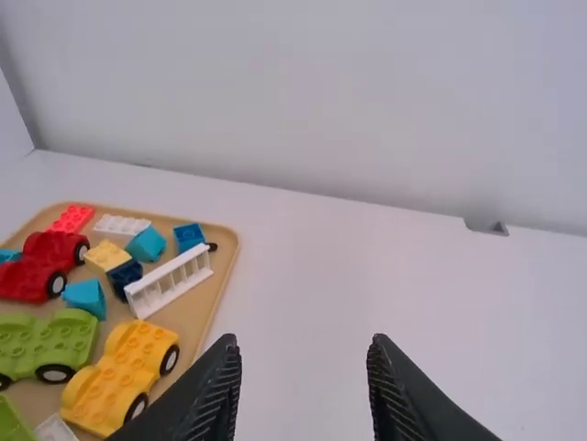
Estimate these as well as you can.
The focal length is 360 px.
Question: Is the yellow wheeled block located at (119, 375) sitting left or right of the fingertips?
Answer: left

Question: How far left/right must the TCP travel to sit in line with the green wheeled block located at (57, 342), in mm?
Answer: left 220

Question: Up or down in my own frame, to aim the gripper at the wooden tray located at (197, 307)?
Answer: down

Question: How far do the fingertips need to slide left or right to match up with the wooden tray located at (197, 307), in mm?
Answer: left 113

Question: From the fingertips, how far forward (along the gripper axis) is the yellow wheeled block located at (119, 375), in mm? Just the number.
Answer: 144

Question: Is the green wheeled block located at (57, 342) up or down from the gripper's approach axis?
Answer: down

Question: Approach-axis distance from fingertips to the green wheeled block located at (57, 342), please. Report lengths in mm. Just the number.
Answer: 169

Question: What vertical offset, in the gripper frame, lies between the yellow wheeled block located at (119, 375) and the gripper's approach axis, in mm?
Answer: down 175

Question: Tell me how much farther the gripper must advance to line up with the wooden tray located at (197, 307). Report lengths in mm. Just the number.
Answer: 239

